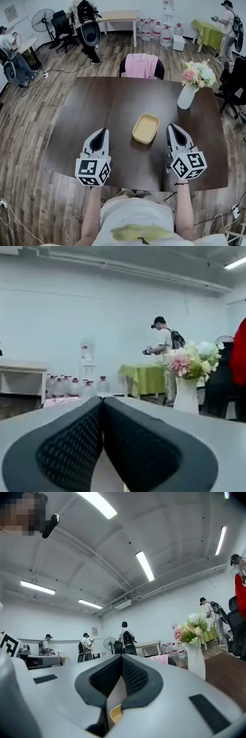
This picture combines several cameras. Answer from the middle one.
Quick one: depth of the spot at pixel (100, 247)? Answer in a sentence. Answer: The range from the camera to the spot at pixel (100, 247) is 10.0 feet.
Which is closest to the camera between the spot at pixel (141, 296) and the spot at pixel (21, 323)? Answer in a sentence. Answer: Comparing the spot at pixel (141, 296) and the spot at pixel (21, 323), the smaller distance from the camera belongs to the spot at pixel (21, 323).
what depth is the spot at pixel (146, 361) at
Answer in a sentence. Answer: The z-distance from the camera to the spot at pixel (146, 361) is 12.5 feet.
